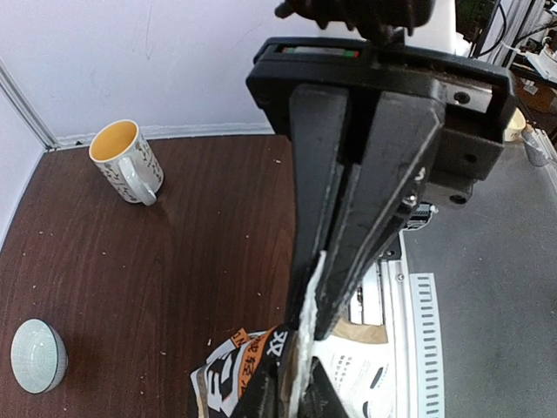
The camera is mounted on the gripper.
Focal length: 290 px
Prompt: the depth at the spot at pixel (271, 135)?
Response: 52.6 centimeters

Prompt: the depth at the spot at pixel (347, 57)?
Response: 8.9 centimeters

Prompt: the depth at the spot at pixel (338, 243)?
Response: 8.2 centimeters

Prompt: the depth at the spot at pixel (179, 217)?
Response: 44.7 centimeters

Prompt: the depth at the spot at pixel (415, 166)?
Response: 7.7 centimeters

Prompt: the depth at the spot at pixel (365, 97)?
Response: 8.7 centimeters

